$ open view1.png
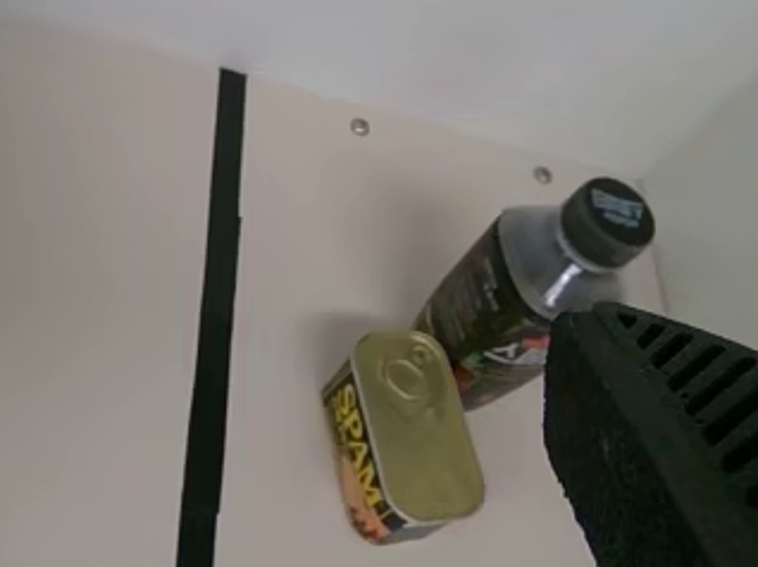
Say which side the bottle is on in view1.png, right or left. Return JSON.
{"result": "right"}
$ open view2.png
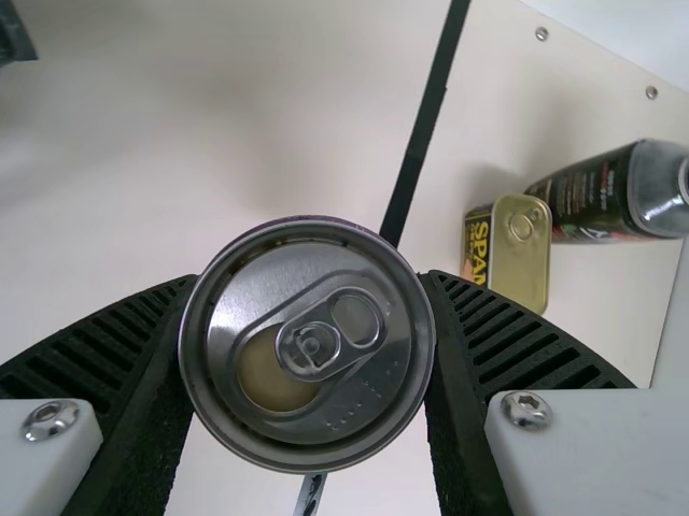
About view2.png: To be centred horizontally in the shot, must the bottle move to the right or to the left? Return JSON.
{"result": "left"}
